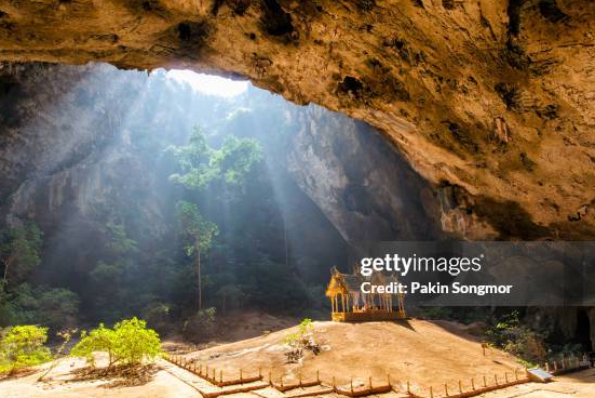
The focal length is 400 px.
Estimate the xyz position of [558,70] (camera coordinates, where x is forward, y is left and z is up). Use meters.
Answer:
(8.65, -5.58, 2.73)

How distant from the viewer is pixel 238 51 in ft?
40.0

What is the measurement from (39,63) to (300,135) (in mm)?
20998

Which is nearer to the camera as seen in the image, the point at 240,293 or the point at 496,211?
the point at 496,211

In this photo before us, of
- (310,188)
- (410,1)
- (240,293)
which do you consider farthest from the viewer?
(310,188)

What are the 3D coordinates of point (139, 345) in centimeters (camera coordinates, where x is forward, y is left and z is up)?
(1225, 491, -455)

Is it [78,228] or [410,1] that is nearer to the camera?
[410,1]

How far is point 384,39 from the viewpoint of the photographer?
412 inches

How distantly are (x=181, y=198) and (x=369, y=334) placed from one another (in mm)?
26526

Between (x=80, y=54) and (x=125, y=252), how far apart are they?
71.9 feet

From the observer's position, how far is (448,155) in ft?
46.9

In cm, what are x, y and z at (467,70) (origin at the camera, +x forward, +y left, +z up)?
(1018, -428, 323)

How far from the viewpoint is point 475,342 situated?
17245 millimetres

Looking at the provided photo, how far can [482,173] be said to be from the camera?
47.4 feet

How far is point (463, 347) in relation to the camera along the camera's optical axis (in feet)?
49.0

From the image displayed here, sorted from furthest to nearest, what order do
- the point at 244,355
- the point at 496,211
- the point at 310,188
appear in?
the point at 310,188
the point at 496,211
the point at 244,355

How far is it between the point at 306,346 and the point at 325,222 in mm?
26633

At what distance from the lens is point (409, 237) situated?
30576 millimetres

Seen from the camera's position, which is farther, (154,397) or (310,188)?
(310,188)

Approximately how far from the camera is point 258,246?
3570 centimetres

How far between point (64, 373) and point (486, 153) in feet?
50.2

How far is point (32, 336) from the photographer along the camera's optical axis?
13395 millimetres

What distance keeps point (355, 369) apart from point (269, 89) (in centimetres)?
958
